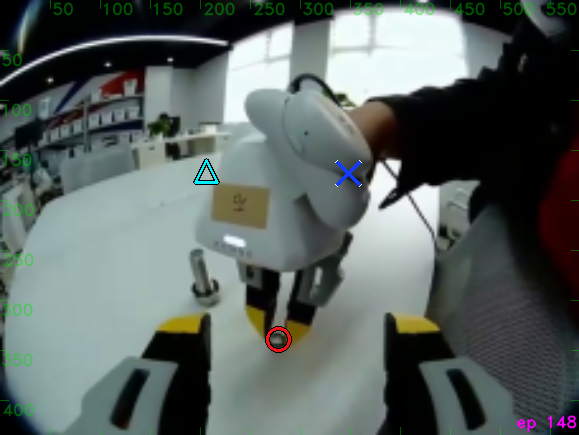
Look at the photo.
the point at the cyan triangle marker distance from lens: 81.1 centimeters
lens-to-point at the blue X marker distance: 6.8 centimeters
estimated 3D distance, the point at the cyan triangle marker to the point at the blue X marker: 84.1 centimeters
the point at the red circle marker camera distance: 19.6 centimeters
